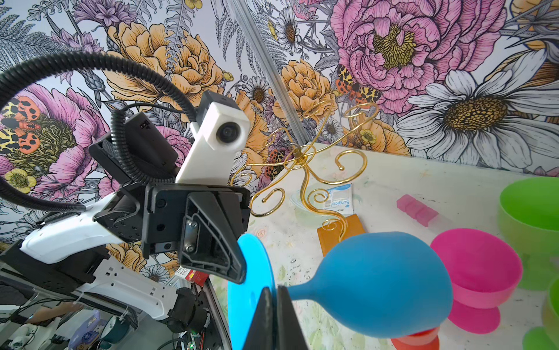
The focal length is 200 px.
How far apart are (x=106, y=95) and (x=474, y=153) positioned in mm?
1024

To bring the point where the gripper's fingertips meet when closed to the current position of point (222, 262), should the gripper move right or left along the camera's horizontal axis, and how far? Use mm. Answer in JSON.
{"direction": "left", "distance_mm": 41}

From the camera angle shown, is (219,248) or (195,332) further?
(195,332)

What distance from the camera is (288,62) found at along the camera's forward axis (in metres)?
0.762

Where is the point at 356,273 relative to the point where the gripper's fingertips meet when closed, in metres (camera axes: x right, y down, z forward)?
(0.050, 0.002, 0.027)

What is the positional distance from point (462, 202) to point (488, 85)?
0.231 metres

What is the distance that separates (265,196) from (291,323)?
2.528 ft

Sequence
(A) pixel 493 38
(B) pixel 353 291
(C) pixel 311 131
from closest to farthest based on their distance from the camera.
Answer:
(B) pixel 353 291 < (A) pixel 493 38 < (C) pixel 311 131

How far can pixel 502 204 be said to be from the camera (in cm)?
27.8

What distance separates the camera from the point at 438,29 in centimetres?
39.2

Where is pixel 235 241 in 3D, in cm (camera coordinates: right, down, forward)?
(-2.9, 4.0, 14.4)

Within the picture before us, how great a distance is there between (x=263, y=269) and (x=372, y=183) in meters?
0.588

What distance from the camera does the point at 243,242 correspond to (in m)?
0.138

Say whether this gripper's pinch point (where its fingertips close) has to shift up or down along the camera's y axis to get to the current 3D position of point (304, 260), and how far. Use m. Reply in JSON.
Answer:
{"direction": "down", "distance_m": 0.154}

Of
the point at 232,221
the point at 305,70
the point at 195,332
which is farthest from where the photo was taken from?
the point at 305,70

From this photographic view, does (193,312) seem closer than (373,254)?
No

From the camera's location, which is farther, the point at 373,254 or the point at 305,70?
the point at 305,70

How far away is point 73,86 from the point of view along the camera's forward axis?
0.543m

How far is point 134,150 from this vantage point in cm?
20.8

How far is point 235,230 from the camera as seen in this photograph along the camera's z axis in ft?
0.518

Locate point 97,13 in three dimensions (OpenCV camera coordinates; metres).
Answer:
(-0.482, -0.432, 0.535)

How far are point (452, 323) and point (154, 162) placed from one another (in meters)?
0.519

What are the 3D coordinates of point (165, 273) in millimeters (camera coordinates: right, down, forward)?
(-441, 341, 791)

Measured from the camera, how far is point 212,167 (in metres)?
0.189

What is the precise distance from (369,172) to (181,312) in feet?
2.149

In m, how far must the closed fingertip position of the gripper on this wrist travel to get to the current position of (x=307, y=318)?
0.441

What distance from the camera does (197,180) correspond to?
19.3 cm
